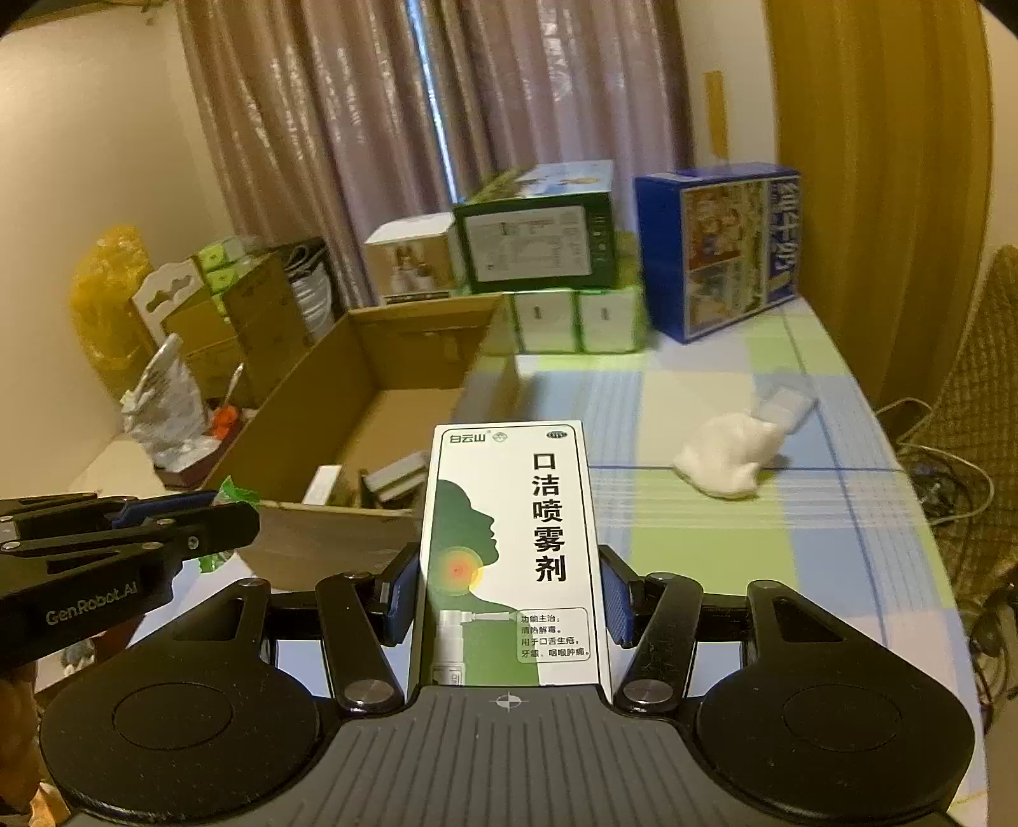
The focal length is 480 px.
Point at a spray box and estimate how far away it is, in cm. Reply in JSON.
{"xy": [510, 610], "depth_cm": 11.8}
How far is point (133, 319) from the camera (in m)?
1.16
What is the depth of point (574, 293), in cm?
59.7
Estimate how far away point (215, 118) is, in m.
1.36
